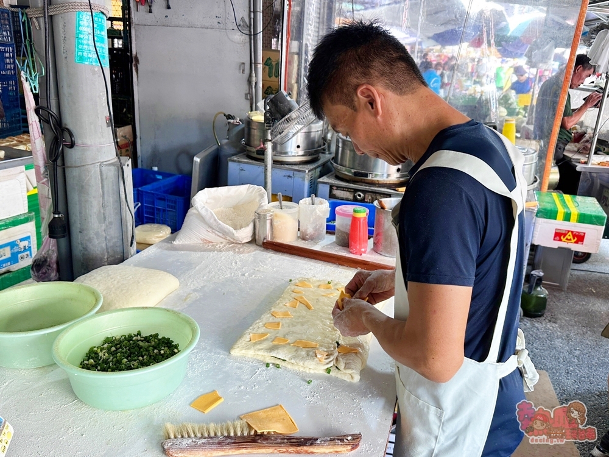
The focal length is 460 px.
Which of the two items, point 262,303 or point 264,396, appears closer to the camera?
point 264,396

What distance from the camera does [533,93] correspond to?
3.68 metres

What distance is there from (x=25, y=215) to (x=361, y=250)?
240cm

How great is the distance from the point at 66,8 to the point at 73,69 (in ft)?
0.72

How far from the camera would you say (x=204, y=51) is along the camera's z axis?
15.5ft

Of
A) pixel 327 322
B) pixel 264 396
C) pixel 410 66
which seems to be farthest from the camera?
pixel 327 322

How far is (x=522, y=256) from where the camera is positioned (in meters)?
1.10

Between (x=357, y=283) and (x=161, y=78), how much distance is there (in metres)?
4.17

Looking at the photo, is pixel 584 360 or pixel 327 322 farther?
pixel 584 360

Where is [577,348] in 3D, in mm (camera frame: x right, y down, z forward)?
(1902, 838, 3234)

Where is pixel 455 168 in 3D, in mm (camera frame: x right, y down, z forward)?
(297, -118, 910)

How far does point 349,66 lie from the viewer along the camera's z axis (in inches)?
42.1

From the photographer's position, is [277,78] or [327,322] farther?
[277,78]

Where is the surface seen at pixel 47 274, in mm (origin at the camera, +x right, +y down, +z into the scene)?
(-1125, 201, 2031)

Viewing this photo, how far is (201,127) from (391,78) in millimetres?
4211

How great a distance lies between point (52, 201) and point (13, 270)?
1.61m

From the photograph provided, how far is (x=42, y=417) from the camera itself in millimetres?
1157

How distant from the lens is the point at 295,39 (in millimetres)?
4172

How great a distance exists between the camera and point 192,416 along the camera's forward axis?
118cm

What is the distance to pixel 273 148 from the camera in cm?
361

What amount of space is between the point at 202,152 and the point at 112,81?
2044 mm

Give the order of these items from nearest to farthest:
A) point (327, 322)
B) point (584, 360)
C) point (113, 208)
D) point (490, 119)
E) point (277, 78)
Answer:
point (327, 322)
point (113, 208)
point (584, 360)
point (490, 119)
point (277, 78)

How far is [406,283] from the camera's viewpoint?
110cm
